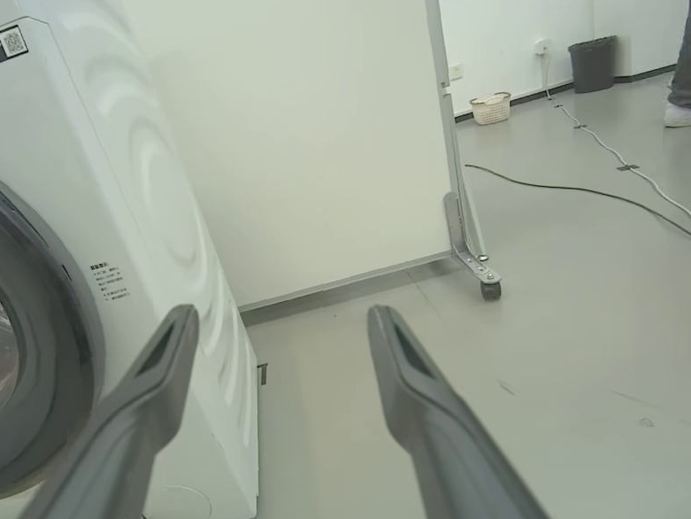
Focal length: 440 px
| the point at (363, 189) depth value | 41.2 inches. |
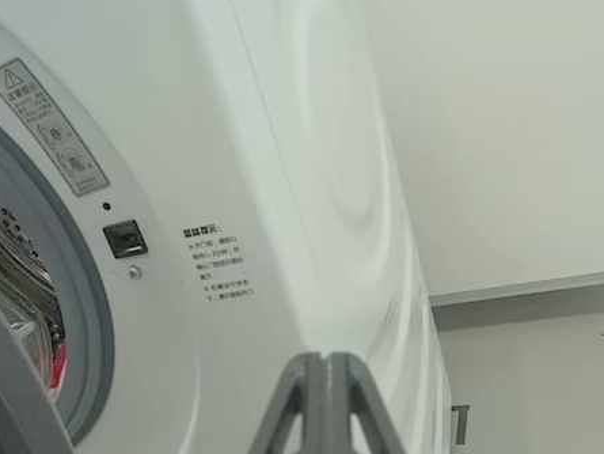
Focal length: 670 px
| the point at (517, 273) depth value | 37.9 inches. |
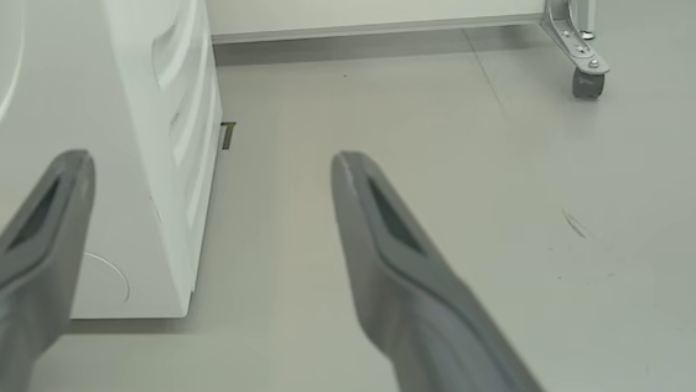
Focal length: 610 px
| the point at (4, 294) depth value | 2.7 inches. |
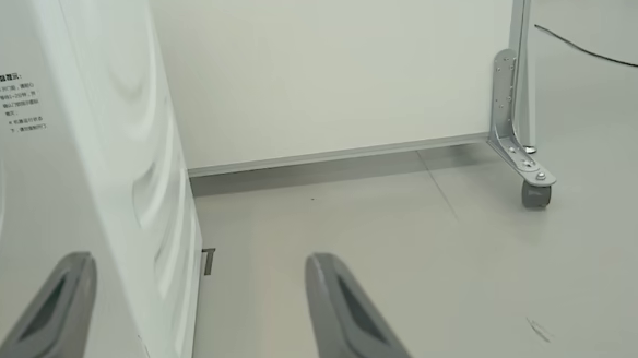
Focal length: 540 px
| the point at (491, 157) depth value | 45.5 inches. |
